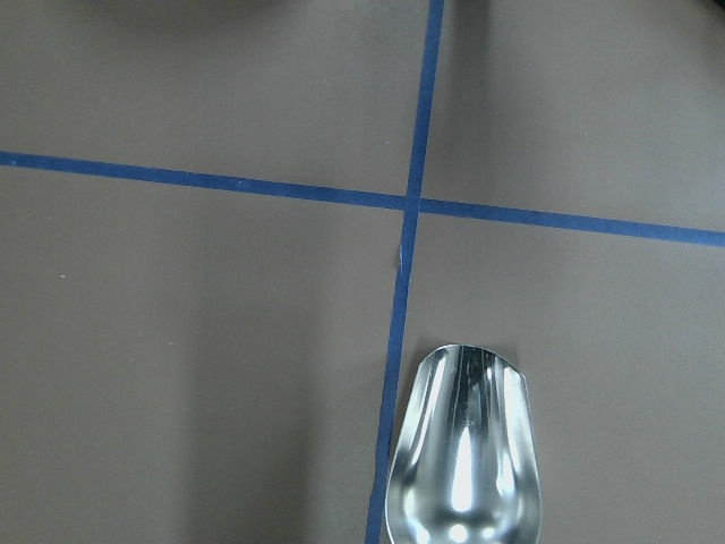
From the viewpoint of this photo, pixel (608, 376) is 36.4 cm away.
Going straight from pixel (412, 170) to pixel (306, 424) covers 19.4 cm.
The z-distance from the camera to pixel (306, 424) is 36.9 cm.
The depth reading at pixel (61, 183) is 37.6 cm.
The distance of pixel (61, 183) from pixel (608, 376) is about 41.1 cm.
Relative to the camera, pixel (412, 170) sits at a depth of 37.0 cm.
